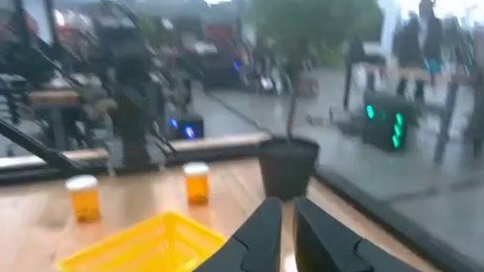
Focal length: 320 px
**Say the white cap near (80, 183) is blown leftward. Does it drift toward the edge or the middle of the image?**
the edge

**To tow the basket near (166, 245) closer to the centre of the photo, which side of it should the rope be tied to, right or left?**
right

**In a 1x2 grid whose cells are indexed by decreasing x, which cell contains the white cap near (80, 183), column 1 or column 0?**
column 1

